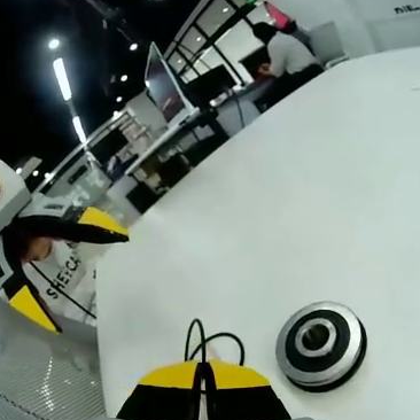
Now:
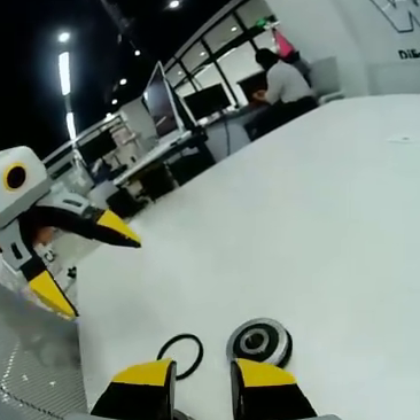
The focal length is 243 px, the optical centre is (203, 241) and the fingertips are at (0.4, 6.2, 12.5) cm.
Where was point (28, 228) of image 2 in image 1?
[14, 243]
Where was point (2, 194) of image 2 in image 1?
out of view
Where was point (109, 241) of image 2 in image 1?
[94, 240]
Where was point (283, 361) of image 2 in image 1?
[357, 362]
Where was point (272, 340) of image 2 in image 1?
[341, 334]
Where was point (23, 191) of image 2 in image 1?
[0, 205]
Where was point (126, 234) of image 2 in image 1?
[111, 229]
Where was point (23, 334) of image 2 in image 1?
[35, 348]
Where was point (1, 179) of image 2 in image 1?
out of view
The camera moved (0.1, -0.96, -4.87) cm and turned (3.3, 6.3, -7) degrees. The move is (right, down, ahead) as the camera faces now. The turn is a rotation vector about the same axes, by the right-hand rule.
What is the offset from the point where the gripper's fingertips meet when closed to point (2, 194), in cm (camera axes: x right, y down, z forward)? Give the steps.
In image 1: out of view, so can't triangulate
Depth: about 16.9 cm
Right of the camera: about -19.0 cm
Down from the camera: about -4.5 cm
Offset = (right, down, depth) - fingertips = (-19.0, -4.5, 16.9) - (0.4, 6.2, 12.5) = (-19.4, -10.7, 4.4) cm
Would the fingertips close on that exact spot? no
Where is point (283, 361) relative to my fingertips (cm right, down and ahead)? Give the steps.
In image 1: (357, 362)
Lens distortion: too large to triangulate
Depth: about 13.3 cm
Right of the camera: about 5.0 cm
Down from the camera: about 7.5 cm
Offset = (right, down, depth) - fingertips = (5.0, 7.5, 13.3) - (0.4, 6.2, 12.5) = (4.6, 1.3, 0.8) cm
Would the fingertips close on that exact spot? maybe
